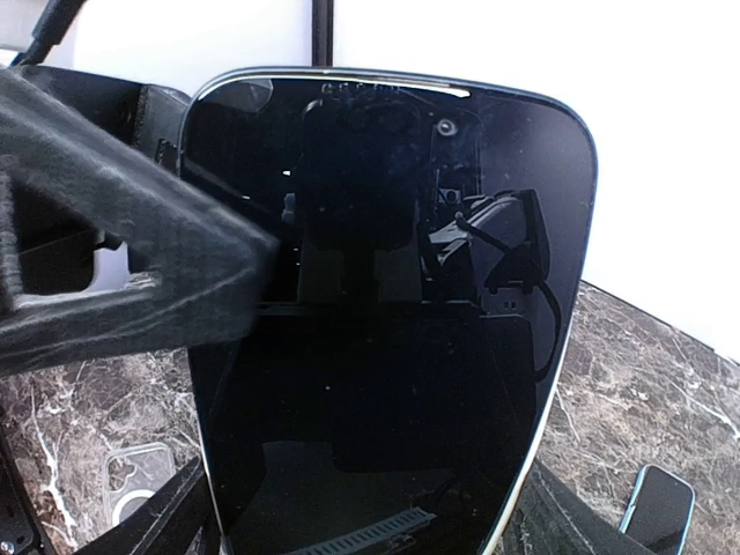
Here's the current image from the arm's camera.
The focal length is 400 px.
Question: Find which of the spot at pixel <379, 464> and the spot at pixel <185, 445> lies farther from the camera. Return JSON.
Answer: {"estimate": "spot at pixel <185, 445>"}

Question: Find which of the spot at pixel <392, 393> and the spot at pixel <46, 374> lies farther from the camera. Return JSON.
Answer: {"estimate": "spot at pixel <46, 374>"}

Question: Find which of the spot at pixel <407, 276> and the spot at pixel <609, 267> lies farther from the camera. Return JSON.
Answer: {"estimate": "spot at pixel <609, 267>"}

Question: How much distance separates the camera from the spot at pixel <409, 244> (millimeters)? Return JSON.
Answer: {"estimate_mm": 62}

Question: Can you measure the spot at pixel <46, 374> to the spot at pixel <379, 464> (millimeters)? Return JSON.
Answer: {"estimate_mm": 493}

Question: How much is the distance from the spot at pixel <392, 393> to the spot at pixel <409, 244> (millimeters)? Return JSON.
Answer: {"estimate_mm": 27}

